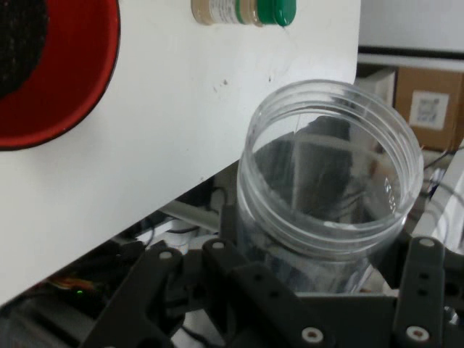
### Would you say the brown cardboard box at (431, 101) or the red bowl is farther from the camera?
Farther: the brown cardboard box

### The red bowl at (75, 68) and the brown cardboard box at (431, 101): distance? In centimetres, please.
approx 113.5 cm

